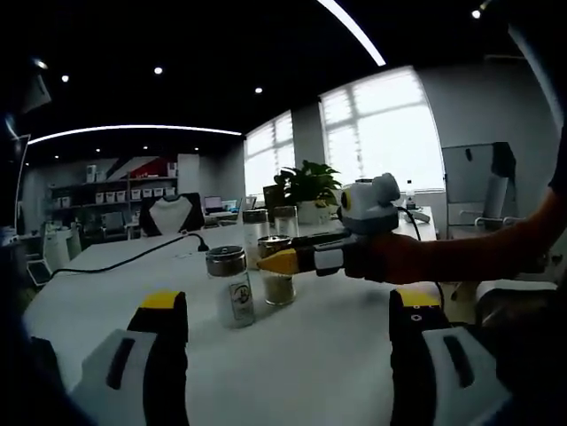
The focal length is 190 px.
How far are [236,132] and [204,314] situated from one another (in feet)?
14.22

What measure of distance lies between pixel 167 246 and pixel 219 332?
613mm

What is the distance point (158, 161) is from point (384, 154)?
204.60 inches

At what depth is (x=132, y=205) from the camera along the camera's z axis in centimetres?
333.1

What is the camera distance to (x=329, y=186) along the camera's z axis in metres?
1.03

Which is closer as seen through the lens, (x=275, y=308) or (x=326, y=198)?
(x=275, y=308)

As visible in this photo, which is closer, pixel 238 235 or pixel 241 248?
pixel 241 248

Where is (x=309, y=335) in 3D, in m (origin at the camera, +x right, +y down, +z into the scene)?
(0.021, 0.127, 0.160)

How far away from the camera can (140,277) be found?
29.5cm

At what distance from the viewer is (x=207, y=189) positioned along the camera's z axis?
4965mm

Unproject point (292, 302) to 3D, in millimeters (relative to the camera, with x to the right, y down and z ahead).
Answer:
(5, 124, 236)

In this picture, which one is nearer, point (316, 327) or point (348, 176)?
point (316, 327)

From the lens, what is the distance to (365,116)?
87.55 inches

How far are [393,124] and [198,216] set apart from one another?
7.963ft

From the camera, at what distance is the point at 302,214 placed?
39.98 inches

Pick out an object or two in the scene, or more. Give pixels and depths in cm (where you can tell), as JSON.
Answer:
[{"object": "black cable", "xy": [133, 257]}, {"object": "bottle", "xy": [278, 282], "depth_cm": 22.5}]

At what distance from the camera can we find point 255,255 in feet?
1.20

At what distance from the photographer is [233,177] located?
4.72m
